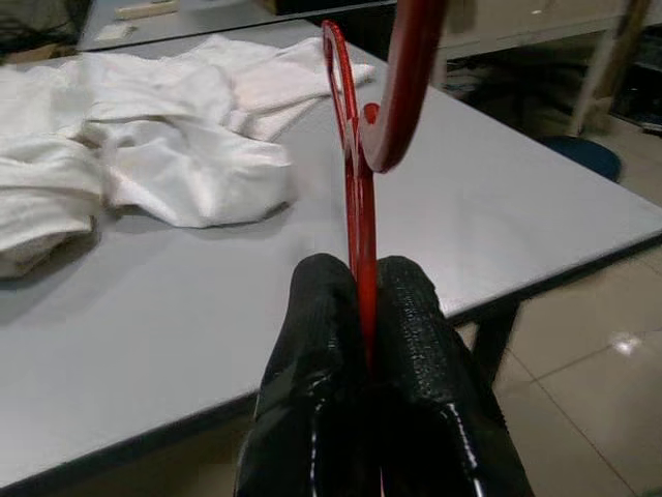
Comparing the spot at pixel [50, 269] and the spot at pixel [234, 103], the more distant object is the spot at pixel [234, 103].
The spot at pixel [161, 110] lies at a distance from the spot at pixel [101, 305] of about 16 cm.
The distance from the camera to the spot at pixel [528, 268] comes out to 24 cm.
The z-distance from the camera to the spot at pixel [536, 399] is 88 cm.
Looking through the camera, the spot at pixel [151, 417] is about 18 cm away.
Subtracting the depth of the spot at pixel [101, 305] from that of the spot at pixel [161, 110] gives 9 cm.
